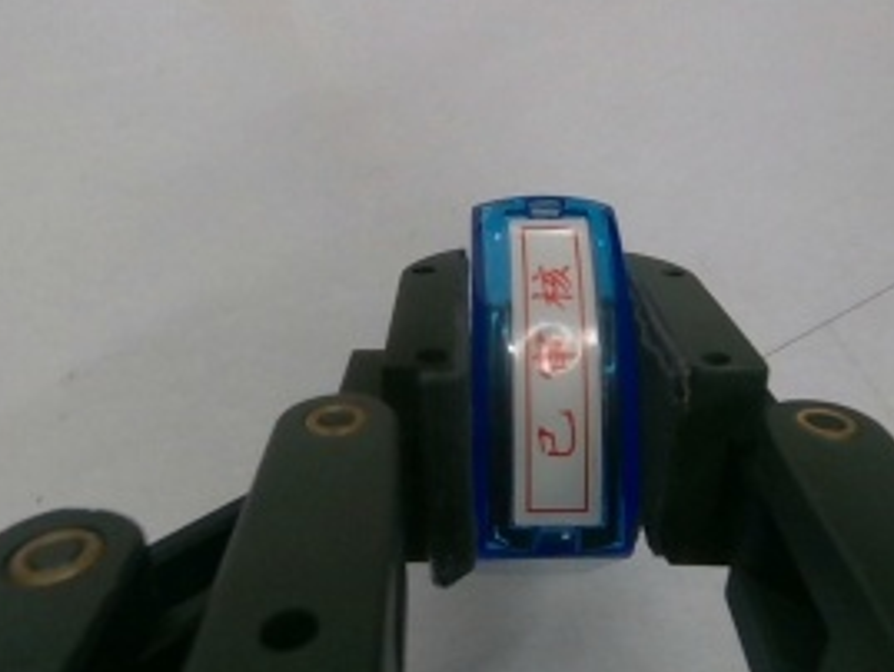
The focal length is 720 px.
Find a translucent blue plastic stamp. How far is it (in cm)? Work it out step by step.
Pixel: (553, 314)
Opposite edges: (555, 197), (555, 553)
Span in pixels = 553 - 197 = 356 px
Real span ≈ 5.5 cm
Distance = focal length * real span / span in pixels = 720 * 5.5 / 356 = 11.1 cm
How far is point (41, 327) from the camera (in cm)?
15.9
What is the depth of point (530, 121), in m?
0.190
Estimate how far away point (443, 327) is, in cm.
9.4
